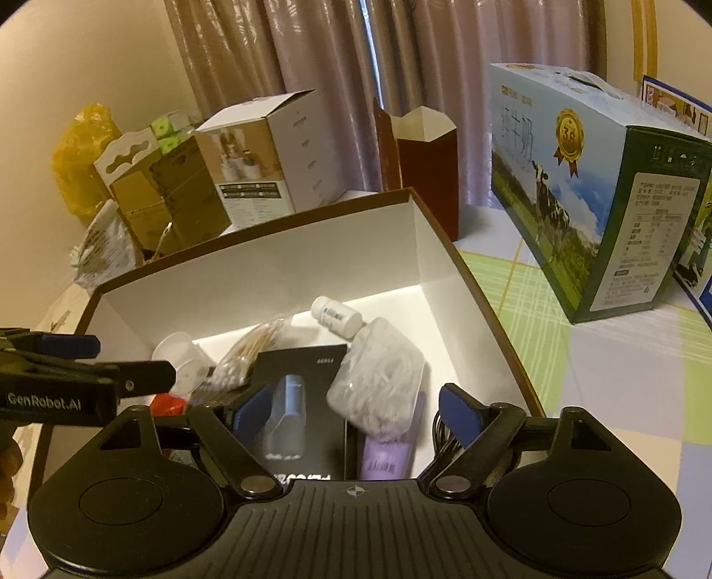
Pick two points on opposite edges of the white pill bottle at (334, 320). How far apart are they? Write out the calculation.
Real span ≈ 2.9 cm
Endpoints: (328, 330), (345, 304)
Span in pixels = √((345 - 328)² + (330 - 304)²) = 31 px
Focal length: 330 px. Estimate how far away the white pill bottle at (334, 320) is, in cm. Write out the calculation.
Distance from the camera = focal length · real span / span in pixels = 330 · 2.9 / 31 = 30.9 cm
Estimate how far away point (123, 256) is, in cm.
90.8
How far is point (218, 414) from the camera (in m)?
0.10
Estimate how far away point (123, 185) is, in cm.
86.4
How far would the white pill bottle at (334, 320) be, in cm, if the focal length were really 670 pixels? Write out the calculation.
Distance from the camera = focal length · real span / span in pixels = 670 · 2.9 / 31 = 62.7 cm
